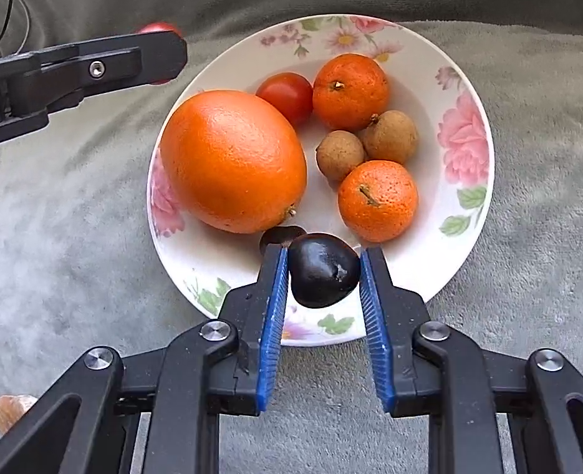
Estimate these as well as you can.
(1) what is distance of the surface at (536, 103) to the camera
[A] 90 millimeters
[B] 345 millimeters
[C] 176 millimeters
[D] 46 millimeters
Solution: C
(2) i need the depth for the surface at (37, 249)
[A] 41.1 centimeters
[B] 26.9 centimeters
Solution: B
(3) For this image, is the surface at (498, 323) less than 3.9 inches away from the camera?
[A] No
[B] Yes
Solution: A
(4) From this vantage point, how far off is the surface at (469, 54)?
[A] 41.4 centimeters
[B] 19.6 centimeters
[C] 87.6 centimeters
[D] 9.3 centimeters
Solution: B
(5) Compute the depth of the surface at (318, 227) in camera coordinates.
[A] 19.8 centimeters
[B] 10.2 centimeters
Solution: A
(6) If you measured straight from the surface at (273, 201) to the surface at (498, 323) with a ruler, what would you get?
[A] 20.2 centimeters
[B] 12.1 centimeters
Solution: B
